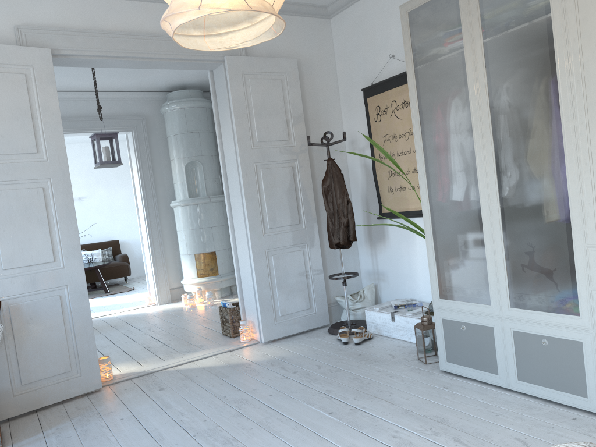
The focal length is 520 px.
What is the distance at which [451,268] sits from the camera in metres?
5.52

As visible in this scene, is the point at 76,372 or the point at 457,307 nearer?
the point at 457,307

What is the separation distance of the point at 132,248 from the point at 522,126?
8.07m

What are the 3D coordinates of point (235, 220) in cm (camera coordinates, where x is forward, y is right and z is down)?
(440, -53, -11)

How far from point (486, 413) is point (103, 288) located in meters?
7.50

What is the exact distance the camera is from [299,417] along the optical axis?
273 cm

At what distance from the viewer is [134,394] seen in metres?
3.43

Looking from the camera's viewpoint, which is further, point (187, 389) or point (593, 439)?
point (187, 389)

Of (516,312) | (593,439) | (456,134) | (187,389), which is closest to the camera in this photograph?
(593,439)

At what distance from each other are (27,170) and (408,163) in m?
2.74

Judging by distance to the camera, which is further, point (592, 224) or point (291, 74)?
point (291, 74)

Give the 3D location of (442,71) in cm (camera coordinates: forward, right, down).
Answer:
(555, 155, -173)

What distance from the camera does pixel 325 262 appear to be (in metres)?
4.66

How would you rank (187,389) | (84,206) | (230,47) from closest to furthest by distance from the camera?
(230,47)
(187,389)
(84,206)

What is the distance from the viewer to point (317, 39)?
15.3ft

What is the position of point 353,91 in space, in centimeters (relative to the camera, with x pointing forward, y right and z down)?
(460, 49, -127)

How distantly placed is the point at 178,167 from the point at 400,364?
4335 mm

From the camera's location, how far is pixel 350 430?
249cm

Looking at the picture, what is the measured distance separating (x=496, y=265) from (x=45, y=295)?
2776 mm

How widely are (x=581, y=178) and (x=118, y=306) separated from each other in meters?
6.33

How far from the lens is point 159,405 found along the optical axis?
3.16 m

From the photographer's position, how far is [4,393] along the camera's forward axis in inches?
126

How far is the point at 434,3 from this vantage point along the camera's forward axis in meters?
5.79
